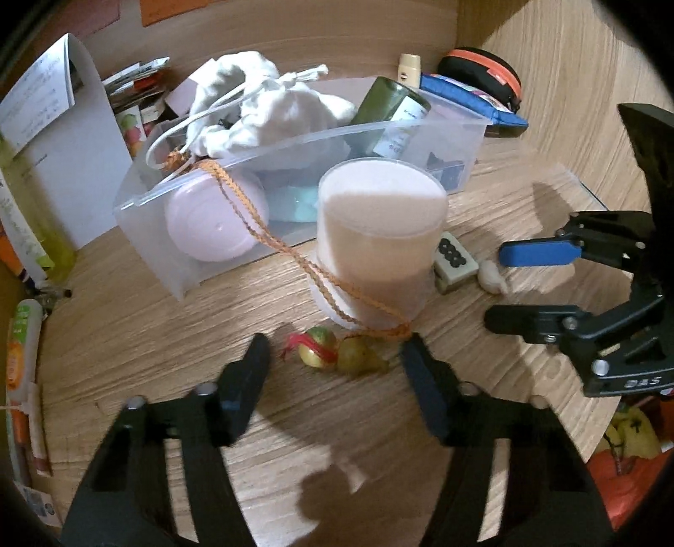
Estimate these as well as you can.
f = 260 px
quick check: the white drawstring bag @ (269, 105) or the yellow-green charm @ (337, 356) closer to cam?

The white drawstring bag.

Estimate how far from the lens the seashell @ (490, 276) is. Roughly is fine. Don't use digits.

Five inches.

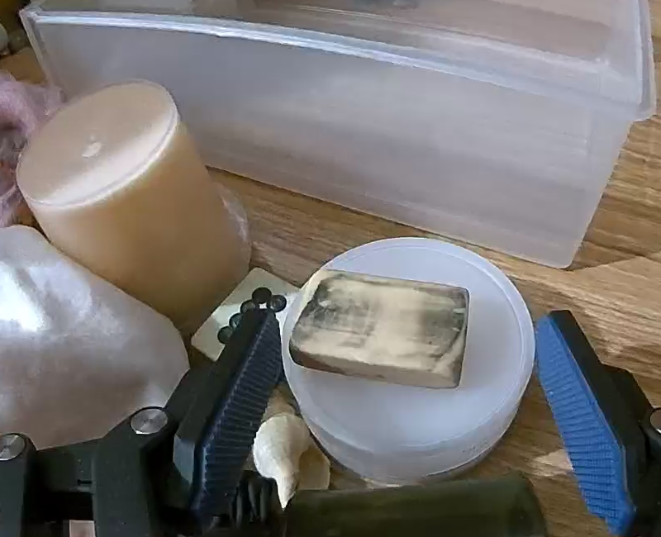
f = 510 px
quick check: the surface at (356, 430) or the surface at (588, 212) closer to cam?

The surface at (356, 430).

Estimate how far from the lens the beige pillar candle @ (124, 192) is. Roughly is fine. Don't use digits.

Five inches.

